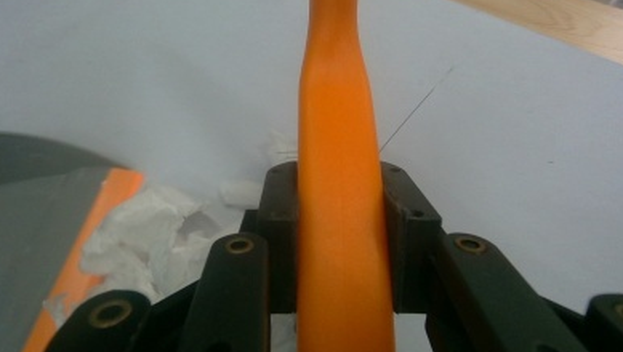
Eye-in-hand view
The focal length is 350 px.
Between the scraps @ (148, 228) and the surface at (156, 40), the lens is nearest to the scraps @ (148, 228).
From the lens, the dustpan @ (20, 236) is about 6.7 inches away.
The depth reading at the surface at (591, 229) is 6.4 inches.
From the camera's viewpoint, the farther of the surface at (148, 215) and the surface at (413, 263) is the surface at (148, 215).
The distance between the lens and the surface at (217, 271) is 2.5 inches.
